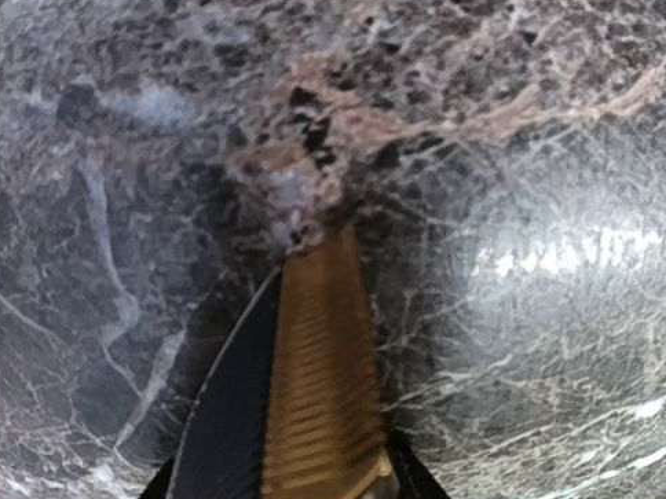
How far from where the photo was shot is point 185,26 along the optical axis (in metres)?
0.057

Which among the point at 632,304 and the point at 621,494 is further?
the point at 621,494

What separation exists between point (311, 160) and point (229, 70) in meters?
0.017

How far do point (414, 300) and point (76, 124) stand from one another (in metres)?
0.061

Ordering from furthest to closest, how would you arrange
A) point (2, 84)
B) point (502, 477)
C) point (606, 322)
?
point (502, 477) > point (606, 322) > point (2, 84)

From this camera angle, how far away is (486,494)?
0.343 feet

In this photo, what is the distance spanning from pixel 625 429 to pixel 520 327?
0.051 meters

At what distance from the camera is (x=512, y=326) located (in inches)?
3.13

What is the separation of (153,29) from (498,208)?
57 millimetres

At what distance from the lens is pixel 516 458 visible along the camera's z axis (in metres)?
0.098

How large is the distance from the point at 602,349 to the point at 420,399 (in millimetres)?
38

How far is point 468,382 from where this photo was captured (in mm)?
86

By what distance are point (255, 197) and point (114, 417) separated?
63 mm

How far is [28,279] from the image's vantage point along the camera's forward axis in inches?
2.99

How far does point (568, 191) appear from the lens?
68mm

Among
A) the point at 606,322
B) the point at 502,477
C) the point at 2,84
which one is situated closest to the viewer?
the point at 2,84

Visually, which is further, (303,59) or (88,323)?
(88,323)

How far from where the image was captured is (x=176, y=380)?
0.086 m

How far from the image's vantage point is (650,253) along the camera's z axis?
73 mm

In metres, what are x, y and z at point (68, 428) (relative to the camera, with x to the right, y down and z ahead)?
(-0.063, 0.044, 0.096)

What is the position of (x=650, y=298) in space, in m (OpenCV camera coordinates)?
(0.062, 0.010, 0.078)

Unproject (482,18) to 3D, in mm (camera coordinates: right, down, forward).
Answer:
(21, -31, 56)
